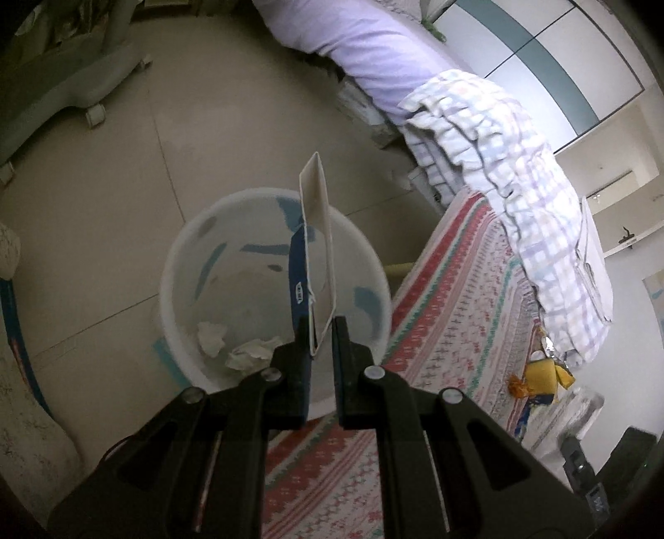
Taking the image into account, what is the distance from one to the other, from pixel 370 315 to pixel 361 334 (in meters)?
0.019

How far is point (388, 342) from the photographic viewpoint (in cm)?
21.2

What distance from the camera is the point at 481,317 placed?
0.284 meters

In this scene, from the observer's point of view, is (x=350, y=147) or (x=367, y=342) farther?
(x=350, y=147)

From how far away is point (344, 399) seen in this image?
0.073 metres

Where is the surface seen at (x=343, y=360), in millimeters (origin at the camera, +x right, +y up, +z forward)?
(8, -38, 92)

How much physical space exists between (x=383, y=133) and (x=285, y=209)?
0.735m

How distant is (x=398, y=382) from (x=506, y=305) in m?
0.378

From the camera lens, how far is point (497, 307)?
1.026ft

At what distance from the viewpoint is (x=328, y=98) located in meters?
0.817

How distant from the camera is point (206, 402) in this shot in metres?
0.065

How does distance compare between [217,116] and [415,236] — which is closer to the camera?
[217,116]

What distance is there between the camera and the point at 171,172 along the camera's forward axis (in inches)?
18.53

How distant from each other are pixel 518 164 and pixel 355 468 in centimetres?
51.1

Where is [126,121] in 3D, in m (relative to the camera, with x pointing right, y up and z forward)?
(-0.506, 0.360, 0.440)

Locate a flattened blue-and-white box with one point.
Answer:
(316, 257)

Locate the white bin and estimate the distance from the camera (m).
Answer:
(179,265), 0.161 m

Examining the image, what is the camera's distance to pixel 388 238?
0.697 metres

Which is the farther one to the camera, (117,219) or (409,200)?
(409,200)
